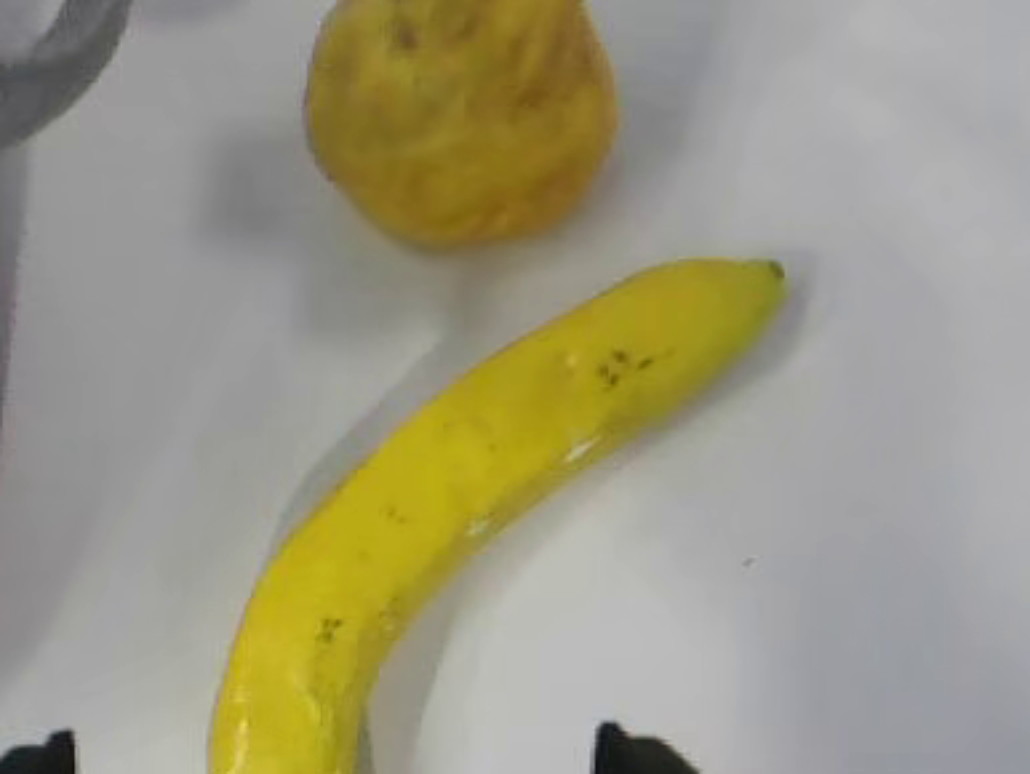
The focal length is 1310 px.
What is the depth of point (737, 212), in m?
0.338
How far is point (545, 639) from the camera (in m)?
0.311
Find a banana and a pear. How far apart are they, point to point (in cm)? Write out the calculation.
Banana: pixel (417, 559), depth ≈ 28.4 cm
Pear: pixel (457, 94), depth ≈ 28.6 cm
Offset across the image ≈ 10.1 cm
Depth offset = 28.6 − 28.4 = 0.2 cm
Straight-line distance = √(offset across the image² + depth offset²) = √(10.1² + 0.2²) = 10.1 cm
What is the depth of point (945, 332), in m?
0.326
